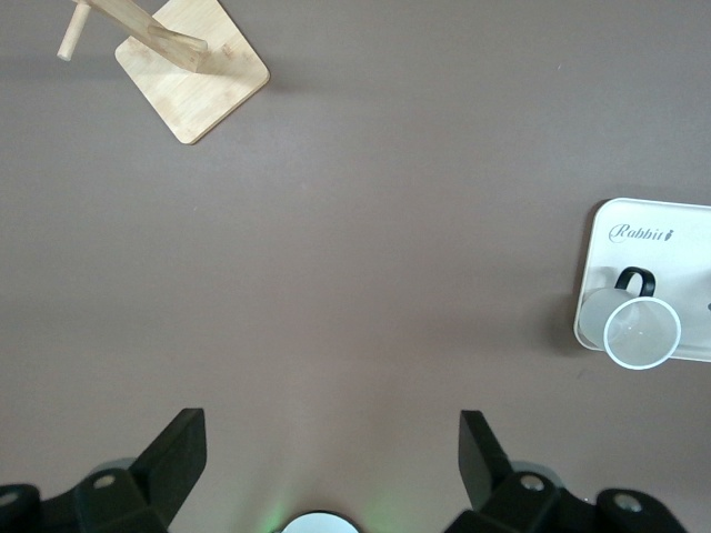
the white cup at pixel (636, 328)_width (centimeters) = 10
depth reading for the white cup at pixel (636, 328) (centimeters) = 62
